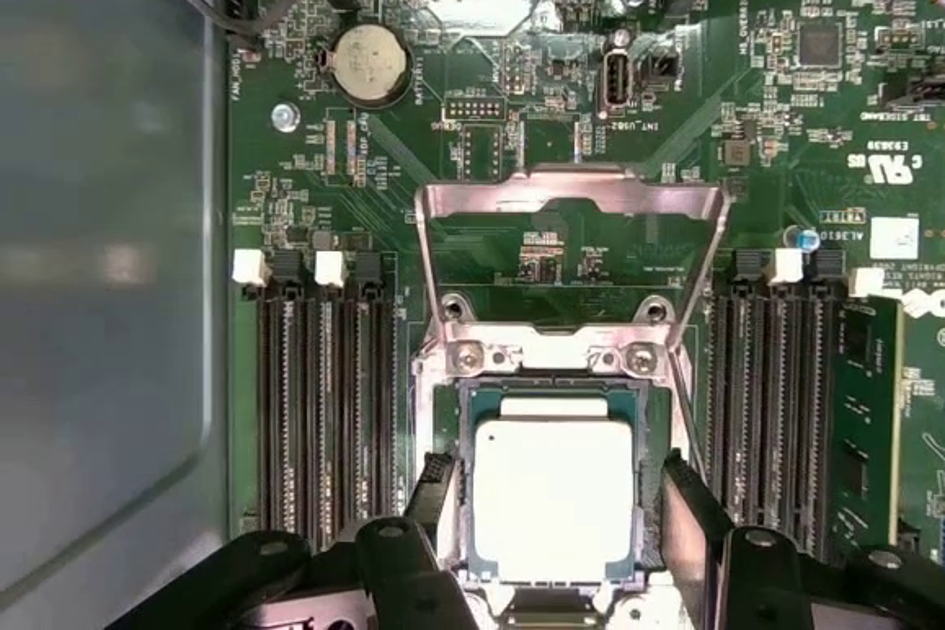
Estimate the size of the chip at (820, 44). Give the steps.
True size ≈ 1.2 cm
Edge pixels: (820, 23), (820, 66)
Size in pixels = 66 - 23 = 43 px
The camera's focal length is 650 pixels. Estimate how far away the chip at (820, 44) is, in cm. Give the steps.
Distance from the camera = focal length · true size / size in pixels = 650 · 1.2 / 43 = 18.1 cm
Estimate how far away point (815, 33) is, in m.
0.176
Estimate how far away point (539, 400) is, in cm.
17.2
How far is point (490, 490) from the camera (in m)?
0.172
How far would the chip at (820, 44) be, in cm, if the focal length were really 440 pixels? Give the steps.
Distance from the camera = focal length · true size / size in pixels = 440 · 1.2 / 43 = 12.3 cm
